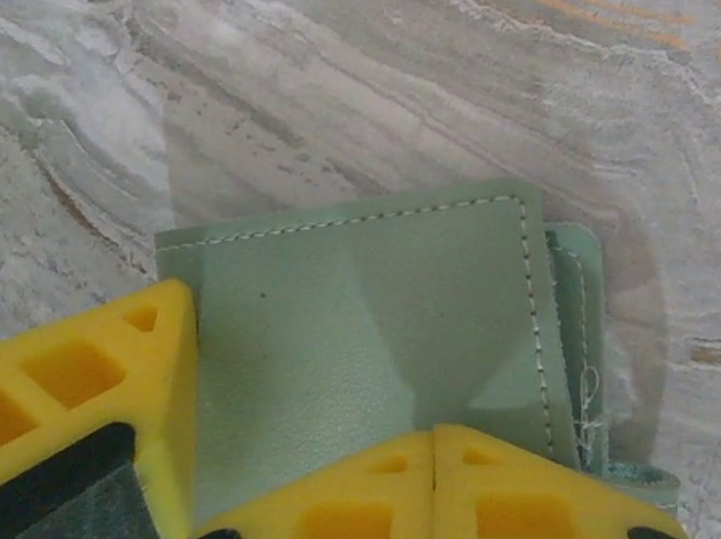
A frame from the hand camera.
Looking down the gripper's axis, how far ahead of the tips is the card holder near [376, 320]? 0.7 inches forward.
